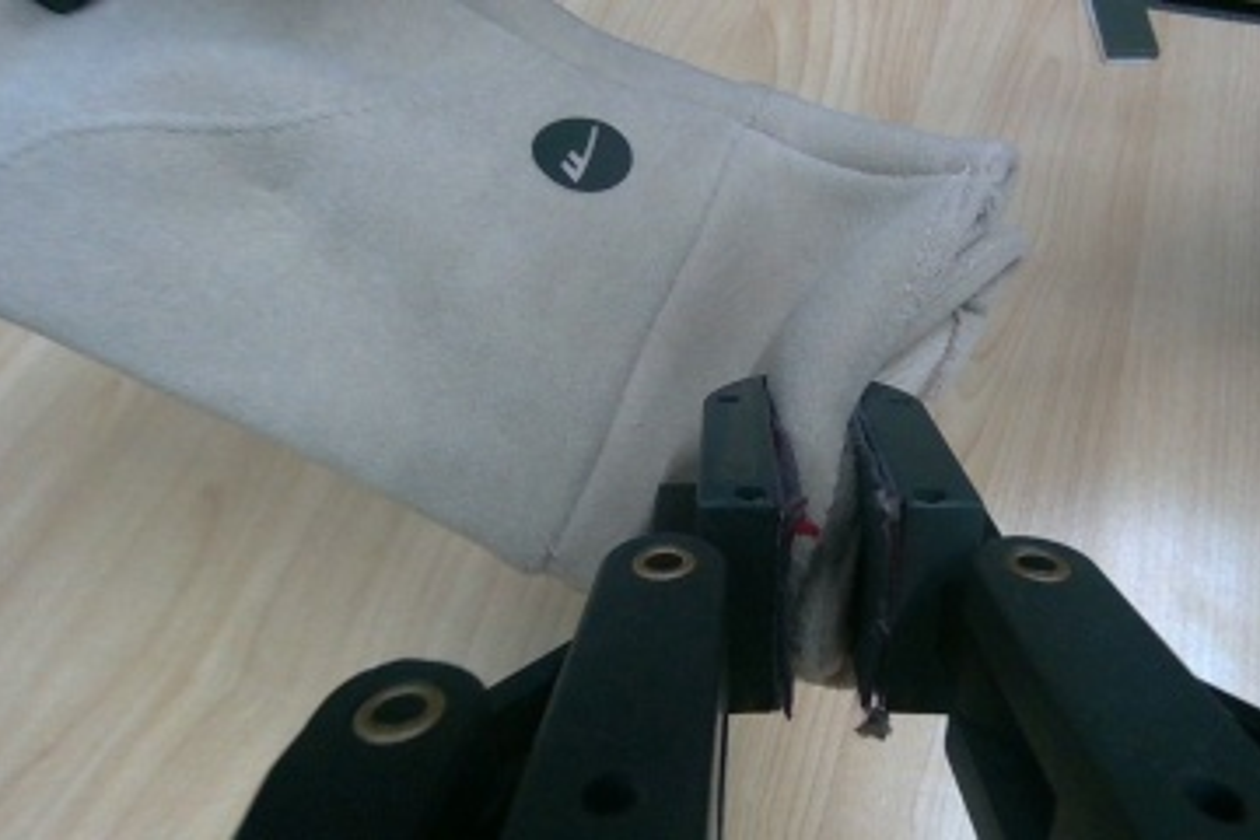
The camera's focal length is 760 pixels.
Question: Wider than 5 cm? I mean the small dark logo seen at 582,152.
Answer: No.

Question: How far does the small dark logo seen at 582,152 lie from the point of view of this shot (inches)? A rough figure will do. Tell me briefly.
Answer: The camera sees the small dark logo seen at 582,152 at a depth of 7 in.

